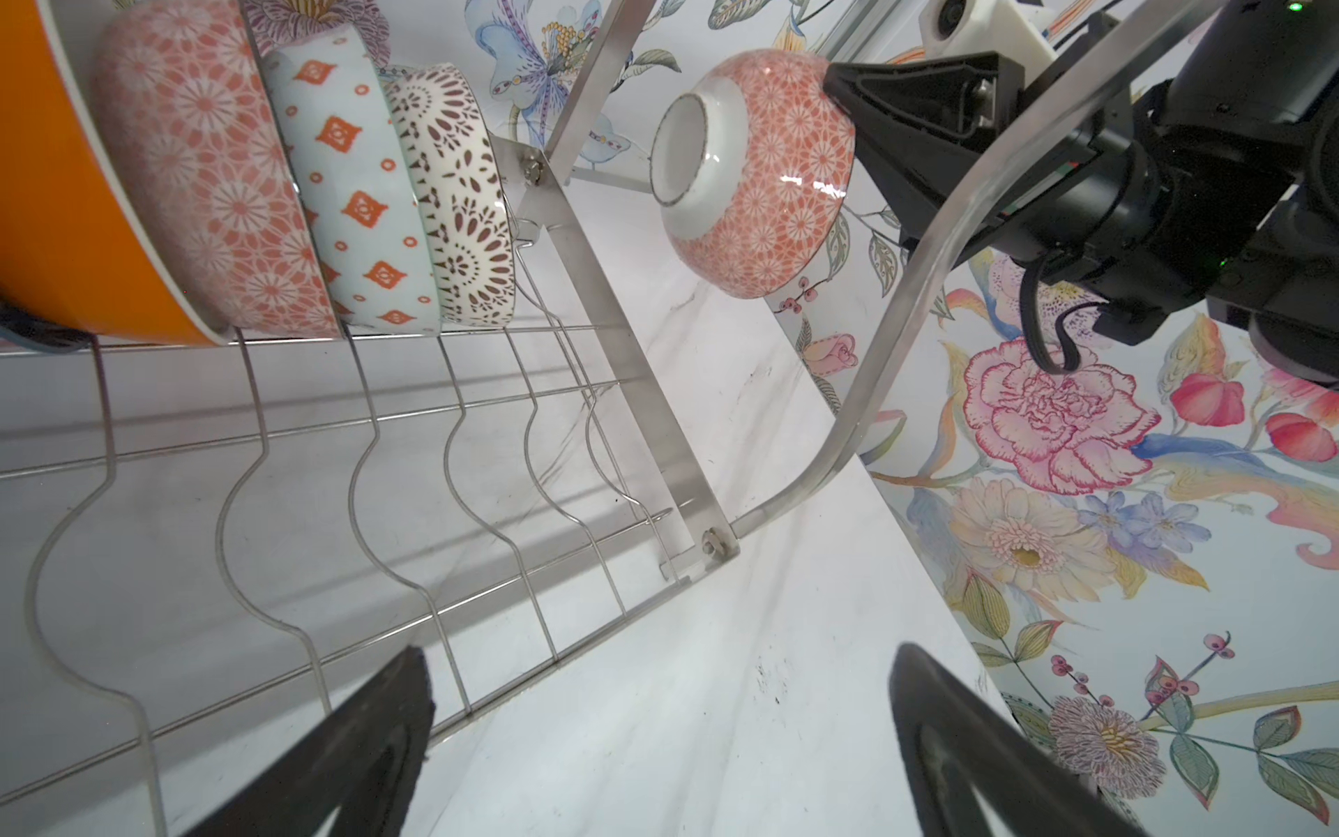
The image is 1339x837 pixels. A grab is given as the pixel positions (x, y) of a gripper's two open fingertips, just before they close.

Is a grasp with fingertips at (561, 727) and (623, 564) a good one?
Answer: No

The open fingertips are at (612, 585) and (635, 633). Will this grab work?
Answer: No

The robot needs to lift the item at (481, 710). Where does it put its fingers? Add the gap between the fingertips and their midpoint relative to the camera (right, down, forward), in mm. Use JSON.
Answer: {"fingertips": [[488, 620], [588, 716]], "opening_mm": 65, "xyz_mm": [-60, 117, 224]}

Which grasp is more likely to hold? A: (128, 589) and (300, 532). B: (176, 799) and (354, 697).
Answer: A

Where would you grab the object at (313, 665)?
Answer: [[176, 569], [265, 548]]

